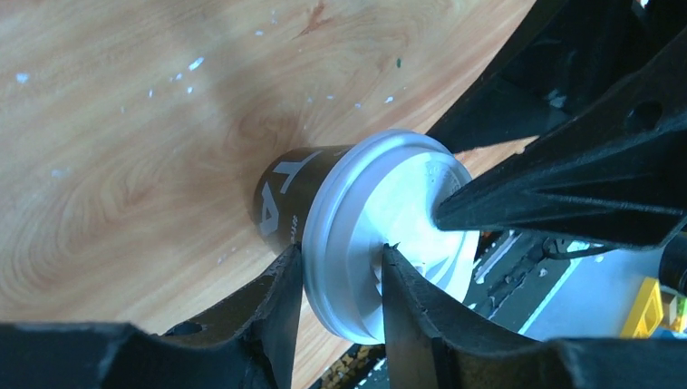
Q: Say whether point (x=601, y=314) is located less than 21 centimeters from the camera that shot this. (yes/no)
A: No.
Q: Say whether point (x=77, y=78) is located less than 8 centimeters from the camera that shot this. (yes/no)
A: No.
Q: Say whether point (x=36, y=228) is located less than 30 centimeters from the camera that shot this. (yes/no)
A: Yes.
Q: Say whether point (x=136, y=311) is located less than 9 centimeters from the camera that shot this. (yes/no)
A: No.
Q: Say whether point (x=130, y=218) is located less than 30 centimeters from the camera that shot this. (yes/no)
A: Yes.
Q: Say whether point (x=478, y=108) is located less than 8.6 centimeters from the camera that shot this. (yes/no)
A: No.
